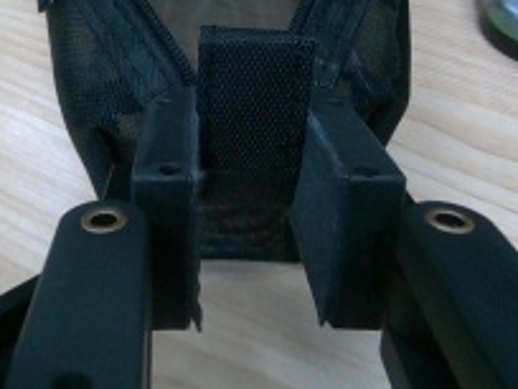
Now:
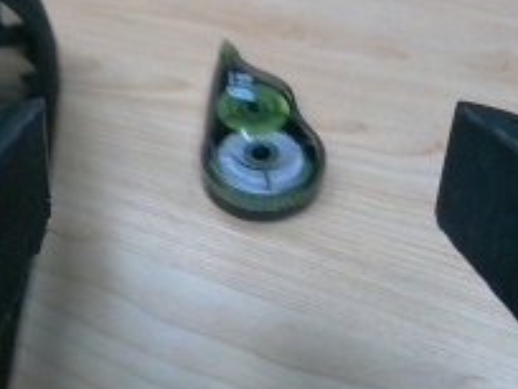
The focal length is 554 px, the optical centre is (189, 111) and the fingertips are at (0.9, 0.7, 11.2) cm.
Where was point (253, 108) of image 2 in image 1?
out of view
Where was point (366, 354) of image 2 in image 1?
out of view
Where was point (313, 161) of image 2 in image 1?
out of view
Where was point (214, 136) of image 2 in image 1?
out of view
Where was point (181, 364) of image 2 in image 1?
[511, 188]
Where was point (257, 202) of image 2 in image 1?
out of view
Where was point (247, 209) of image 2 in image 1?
out of view
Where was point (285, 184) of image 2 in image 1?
out of view
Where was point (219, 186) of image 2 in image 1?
out of view
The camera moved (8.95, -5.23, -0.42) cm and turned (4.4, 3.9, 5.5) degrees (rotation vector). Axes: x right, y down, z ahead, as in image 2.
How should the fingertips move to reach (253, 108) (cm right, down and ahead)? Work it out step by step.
In image 1: out of view, so can't triangulate
Depth ≈ 23.4 cm
Right of the camera = (x − centre x) × depth ÷ focal length = (253 − 189) × 23.4 ÷ 554 = 2.7 cm
Down from the camera = (y − centre y) × depth ÷ focal length = (108 − 111) × 23.4 ÷ 554 = -0.1 cm
From the fingertips = (right, down, depth) − fingertips = (2.7, -0.1, 23.4) − (0.9, 0.7, 11.2) = (1.8, -0.8, 12.2) cm
Is that point where the fingertips would close? no
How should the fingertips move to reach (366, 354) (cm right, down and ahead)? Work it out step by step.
In image 1: out of view, so can't triangulate
Depth ≈ 17.2 cm
Right of the camera = (x − centre x) × depth ÷ focal length = (366 − 189) × 17.2 ÷ 554 = 5.5 cm
Down from the camera = (y − centre y) × depth ÷ focal length = (354 − 111) × 17.2 ÷ 554 = 7.5 cm
From the fingertips = (right, down, depth) − fingertips = (5.5, 7.5, 17.2) − (0.9, 0.7, 11.2) = (4.6, 6.8, 6.0) cm
Is that point where the fingertips would close? no
